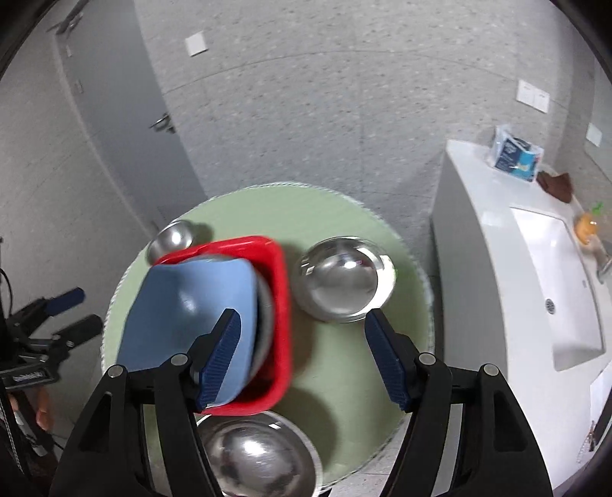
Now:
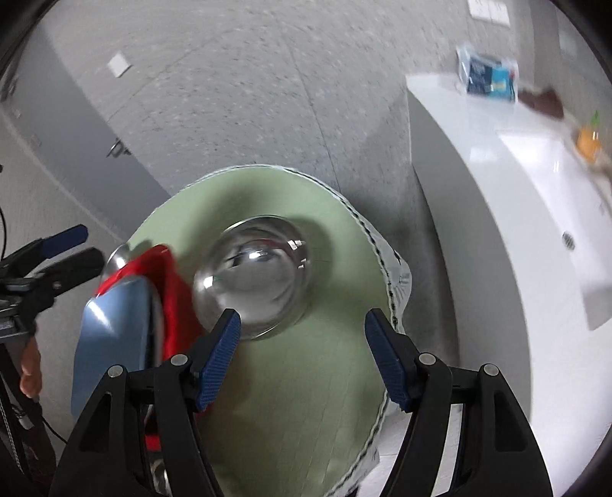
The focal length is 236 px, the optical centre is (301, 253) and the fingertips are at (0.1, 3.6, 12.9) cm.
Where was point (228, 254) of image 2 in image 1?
[328, 260]
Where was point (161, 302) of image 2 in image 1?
[268, 284]
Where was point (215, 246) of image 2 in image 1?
[316, 247]
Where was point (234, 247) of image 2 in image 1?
[334, 255]
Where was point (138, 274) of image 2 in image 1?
[228, 255]
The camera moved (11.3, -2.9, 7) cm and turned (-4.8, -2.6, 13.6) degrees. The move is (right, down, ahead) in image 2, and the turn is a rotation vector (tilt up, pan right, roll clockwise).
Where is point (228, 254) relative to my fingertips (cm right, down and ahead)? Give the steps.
Same point in image 1: (328, 260)
Lens distortion: small
Corrected for the turn = (328, 260) rotated by (4.8, 2.6, -13.6) degrees = (337, 232)
Parallax in x = 337 - 228 = 109 px
Pixels from centre = 337 - 301 = 36 px
Depth = (focal length · move right - pixels from centre · move ahead) / parallax = (236 · 11.3 - 36 · 7) / 109 = (2666.8 - 252) / 109 = 2414.8 / 109 = 22.2 cm
Right of the camera ≈ -7.1 cm
Down from the camera ≈ 0.2 cm
From the fingertips = (right, down, depth) - fingertips = (-7.1, 0.2, 22.2) - (0.1, 3.6, 12.9) = (-7.2, -3.4, 9.3) cm
Would the fingertips close on that exact spot? no
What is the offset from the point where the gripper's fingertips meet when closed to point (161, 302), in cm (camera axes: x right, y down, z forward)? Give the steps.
Same point in image 1: (268, 284)
Lens distortion: too large to triangulate
Depth ≈ 19.0 cm
Right of the camera ≈ -13.2 cm
Down from the camera ≈ 4.6 cm
From the fingertips = (right, down, depth) - fingertips = (-13.2, 4.6, 19.0) - (0.1, 3.6, 12.9) = (-13.3, 1.0, 6.1) cm
Would the fingertips close on that exact spot? no
